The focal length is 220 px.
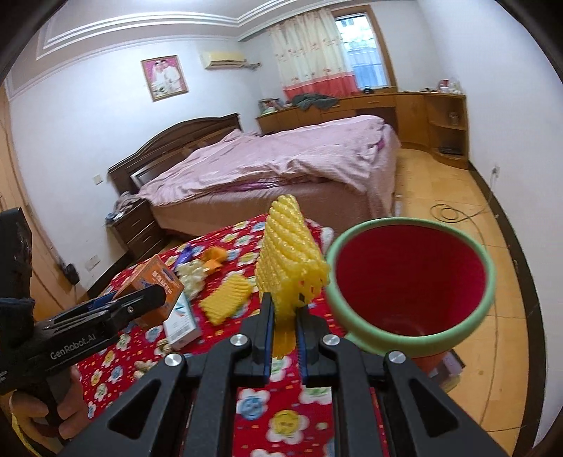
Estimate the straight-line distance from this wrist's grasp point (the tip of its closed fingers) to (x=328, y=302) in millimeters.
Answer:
144

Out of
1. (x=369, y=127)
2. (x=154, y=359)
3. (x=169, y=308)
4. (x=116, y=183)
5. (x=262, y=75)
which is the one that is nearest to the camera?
(x=169, y=308)

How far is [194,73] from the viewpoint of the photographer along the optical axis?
2.105 m

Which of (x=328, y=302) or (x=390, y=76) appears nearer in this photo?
(x=328, y=302)

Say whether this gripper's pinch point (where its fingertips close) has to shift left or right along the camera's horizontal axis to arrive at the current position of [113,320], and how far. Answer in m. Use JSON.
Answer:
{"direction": "left", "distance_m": 0.100}

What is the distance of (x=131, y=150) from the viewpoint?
68.24 inches

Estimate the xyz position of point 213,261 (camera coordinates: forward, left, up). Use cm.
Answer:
(39.1, 13.0, -3.2)

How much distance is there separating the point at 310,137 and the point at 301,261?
1665mm

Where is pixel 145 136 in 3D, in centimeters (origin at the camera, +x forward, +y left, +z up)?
(183.8, 154.1, 121.0)

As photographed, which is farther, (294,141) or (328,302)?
(294,141)

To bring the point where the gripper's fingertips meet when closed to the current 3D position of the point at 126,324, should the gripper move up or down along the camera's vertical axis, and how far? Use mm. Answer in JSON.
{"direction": "down", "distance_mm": 18}

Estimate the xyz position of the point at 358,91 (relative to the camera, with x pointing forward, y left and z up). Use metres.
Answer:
(2.497, -1.142, 2.295)

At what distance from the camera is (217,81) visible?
2475 millimetres

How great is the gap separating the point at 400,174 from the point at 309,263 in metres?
2.158

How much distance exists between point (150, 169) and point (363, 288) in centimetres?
236.4

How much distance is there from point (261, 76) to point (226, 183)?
10.746 ft

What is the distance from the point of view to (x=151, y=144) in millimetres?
1887

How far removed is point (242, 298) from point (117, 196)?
2227 mm

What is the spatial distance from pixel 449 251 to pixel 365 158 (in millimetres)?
676

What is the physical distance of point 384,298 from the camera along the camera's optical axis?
0.406m

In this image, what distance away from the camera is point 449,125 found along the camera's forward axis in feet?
5.163

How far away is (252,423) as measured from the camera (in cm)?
16.0

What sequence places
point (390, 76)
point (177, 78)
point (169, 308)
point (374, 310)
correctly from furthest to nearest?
point (390, 76)
point (177, 78)
point (374, 310)
point (169, 308)

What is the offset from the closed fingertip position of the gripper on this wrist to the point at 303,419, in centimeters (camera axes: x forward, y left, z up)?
(2.5, -1.8, -12.9)

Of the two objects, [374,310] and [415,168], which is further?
[415,168]

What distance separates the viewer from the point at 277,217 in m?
0.134

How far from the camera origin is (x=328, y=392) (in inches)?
6.75
